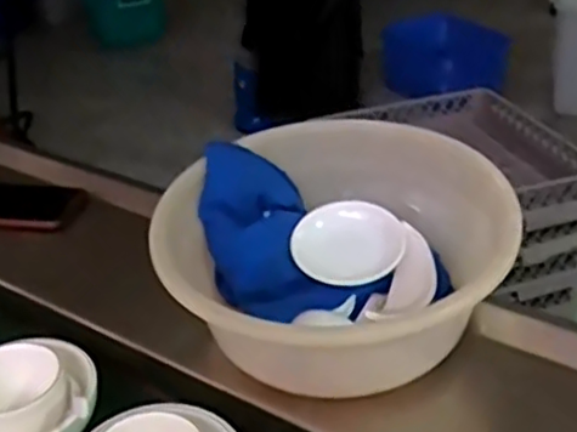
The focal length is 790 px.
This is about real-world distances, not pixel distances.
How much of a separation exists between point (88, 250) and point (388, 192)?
32.5 centimetres

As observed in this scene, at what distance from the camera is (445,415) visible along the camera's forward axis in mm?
581

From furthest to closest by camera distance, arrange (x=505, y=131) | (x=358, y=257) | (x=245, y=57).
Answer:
(x=245, y=57), (x=505, y=131), (x=358, y=257)

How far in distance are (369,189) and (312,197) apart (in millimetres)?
51

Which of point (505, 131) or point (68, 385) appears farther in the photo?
point (505, 131)

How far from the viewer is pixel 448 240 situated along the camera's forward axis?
2.101 ft

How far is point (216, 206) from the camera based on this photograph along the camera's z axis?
0.652 meters

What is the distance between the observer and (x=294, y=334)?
533mm

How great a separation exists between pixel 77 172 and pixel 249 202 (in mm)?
401

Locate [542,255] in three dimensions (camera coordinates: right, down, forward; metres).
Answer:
(0.514, 0.080, 1.619)

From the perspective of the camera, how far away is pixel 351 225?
0.655 meters

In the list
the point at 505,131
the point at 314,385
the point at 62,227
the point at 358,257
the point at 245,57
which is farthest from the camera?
the point at 245,57

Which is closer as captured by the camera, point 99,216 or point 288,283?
point 288,283

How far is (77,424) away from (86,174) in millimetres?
502

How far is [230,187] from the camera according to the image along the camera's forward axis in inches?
25.88

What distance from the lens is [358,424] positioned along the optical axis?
1.909 feet

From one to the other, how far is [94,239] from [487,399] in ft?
1.423

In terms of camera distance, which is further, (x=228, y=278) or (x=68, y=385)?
(x=228, y=278)

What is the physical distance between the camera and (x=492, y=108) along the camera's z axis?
1.875 meters

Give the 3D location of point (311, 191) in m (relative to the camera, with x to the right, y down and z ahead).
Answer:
(0.020, -0.022, 0.699)

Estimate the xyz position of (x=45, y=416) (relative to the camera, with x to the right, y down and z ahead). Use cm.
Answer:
(-17.3, 14.4, 55.4)

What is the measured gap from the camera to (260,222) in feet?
2.168

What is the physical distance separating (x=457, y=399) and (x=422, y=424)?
31 millimetres
